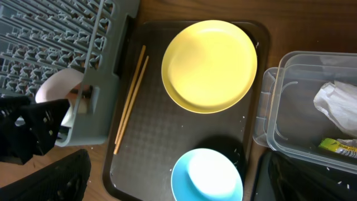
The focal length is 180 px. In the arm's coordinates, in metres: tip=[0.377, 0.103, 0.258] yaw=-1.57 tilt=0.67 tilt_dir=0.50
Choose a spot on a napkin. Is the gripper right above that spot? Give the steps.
Napkin: at (334, 100)
Spot straight below the gripper: (228, 139)
Gap right in the image ~ 0.164 m
Gap up in the image ~ 0.063 m
Image right, in the arm's axes = (cos(yaw), sin(yaw)) = (cos(-1.57), sin(-1.57)) = (0.001, -1.000)
Image up, in the arm's axes = (-sin(yaw), cos(yaw)) = (1.000, 0.001)
Move = gap right * image right + gap up * image up = 0.164 * (0.001, -1.000) + 0.063 * (1.000, 0.001) = (0.063, -0.164) m
Target = tip + move = (0.377, 0.103) + (0.063, -0.164) = (0.440, -0.061) m
Distance to move = sqrt(0.063**2 + (-0.164)**2) = 0.176 m
Lined up (within 0.02 m)? 0.176 >= 0.02, so no
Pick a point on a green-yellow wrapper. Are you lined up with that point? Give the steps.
Green-yellow wrapper: at (339, 145)
Spot straight below the gripper: (228, 139)
Gap right in the image ~ 0.161 m
Gap up in the image ~ -0.004 m
Image right, in the arm's axes = (cos(yaw), sin(yaw)) = (cos(-1.57), sin(-1.57)) = (0.001, -1.000)
Image up, in the arm's axes = (-sin(yaw), cos(yaw)) = (1.000, 0.001)
Move = gap right * image right + gap up * image up = 0.161 * (0.001, -1.000) + (-0.004) * (1.000, 0.001) = (-0.004, -0.161) m
Target = tip + move = (0.377, 0.103) + (-0.004, -0.161) = (0.373, -0.058) m
Distance to move = sqrt((-0.004)**2 + (-0.161)**2) = 0.161 m
Lined up (within 0.02 m)? 0.161 >= 0.02, so no
